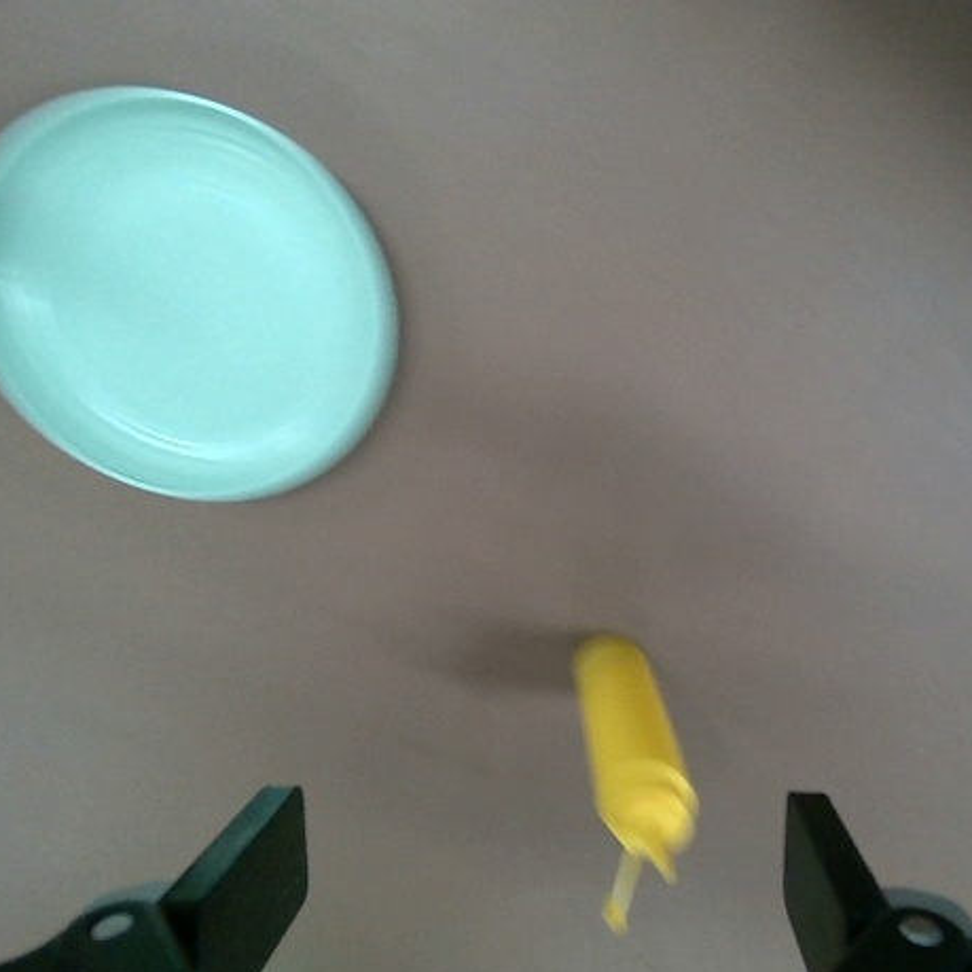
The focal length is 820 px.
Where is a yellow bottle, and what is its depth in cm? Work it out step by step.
Position in the image: (646, 795)
Edge pixels: (592, 786), (685, 775)
Size in pixels = sqrt((685 - 592)^2 + (786 - 775)^2) = 94 px
True size ≈ 4.8 cm
Distance from the camera = focal length * true size / size in pixels = 820 * 4.8 / 94 = 41.9 cm
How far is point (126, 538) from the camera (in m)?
0.473
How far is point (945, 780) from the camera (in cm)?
61.5
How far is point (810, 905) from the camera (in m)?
0.129
